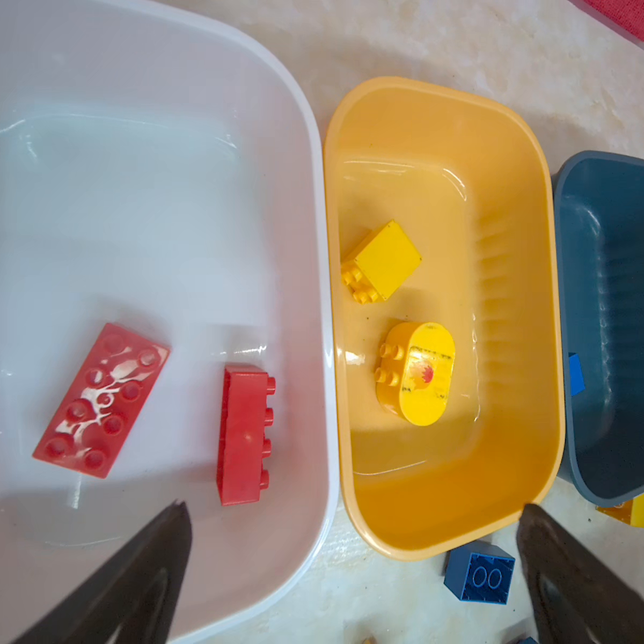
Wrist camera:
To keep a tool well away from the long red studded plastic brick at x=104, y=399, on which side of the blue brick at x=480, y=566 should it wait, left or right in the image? right
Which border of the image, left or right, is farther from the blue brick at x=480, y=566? left
